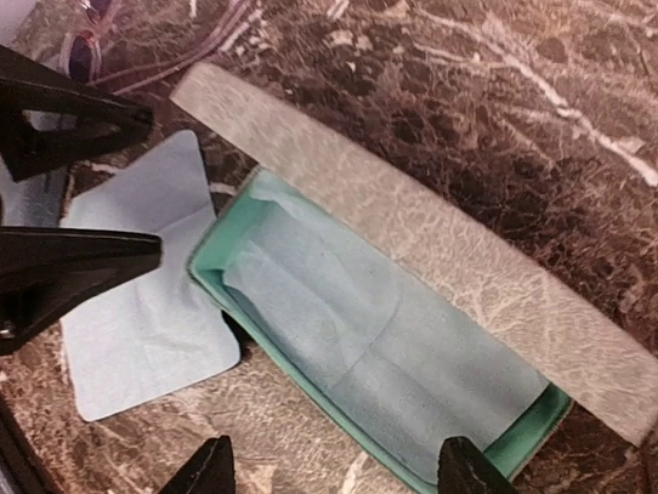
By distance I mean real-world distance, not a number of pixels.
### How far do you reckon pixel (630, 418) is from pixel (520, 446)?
2.9 inches

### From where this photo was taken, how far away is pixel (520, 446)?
4.9 inches

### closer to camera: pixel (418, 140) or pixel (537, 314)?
Pixel (537, 314)

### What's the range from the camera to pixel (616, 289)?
5.4 inches

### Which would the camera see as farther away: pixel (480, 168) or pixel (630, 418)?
Pixel (480, 168)

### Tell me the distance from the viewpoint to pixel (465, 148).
6.7 inches

